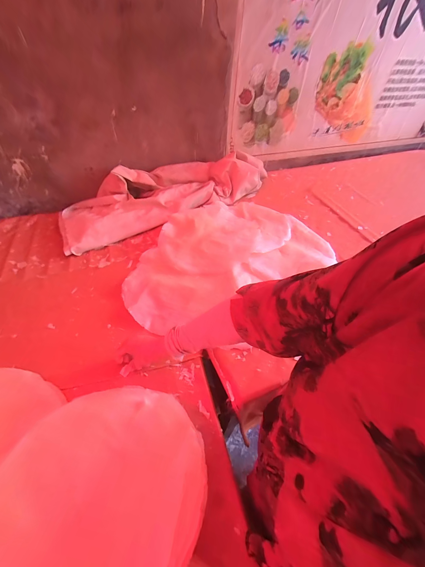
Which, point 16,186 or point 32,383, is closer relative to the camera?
point 32,383

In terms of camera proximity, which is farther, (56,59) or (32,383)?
(56,59)

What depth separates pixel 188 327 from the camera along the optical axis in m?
0.451

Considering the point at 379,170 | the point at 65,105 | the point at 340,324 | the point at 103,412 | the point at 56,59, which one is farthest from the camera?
the point at 379,170

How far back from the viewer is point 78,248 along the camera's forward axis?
0.799m

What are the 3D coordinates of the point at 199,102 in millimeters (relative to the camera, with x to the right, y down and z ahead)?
(-54, -756, 965)

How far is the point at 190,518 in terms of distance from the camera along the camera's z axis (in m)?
0.339

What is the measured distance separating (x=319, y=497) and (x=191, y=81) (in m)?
1.204

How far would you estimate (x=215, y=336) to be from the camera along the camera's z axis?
1.436 ft

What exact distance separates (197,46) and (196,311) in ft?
3.108

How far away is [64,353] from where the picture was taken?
22.70 inches

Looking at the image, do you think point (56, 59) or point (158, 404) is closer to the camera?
point (158, 404)

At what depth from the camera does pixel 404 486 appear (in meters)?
0.155

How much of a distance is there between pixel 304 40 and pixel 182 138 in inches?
26.77

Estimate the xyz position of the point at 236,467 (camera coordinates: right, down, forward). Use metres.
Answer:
(0.109, 0.831, 1.041)

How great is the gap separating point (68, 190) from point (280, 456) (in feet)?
3.855

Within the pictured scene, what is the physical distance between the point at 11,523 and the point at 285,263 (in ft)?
2.641

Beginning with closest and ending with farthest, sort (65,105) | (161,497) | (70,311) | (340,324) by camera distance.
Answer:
1. (340,324)
2. (161,497)
3. (70,311)
4. (65,105)

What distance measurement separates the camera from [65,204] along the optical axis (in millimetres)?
1032

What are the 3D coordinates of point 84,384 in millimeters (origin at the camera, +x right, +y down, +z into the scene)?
(-292, 231, 528)

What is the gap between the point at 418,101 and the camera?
4.690 feet

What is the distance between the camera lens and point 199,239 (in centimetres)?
80.1

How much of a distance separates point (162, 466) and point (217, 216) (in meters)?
0.764
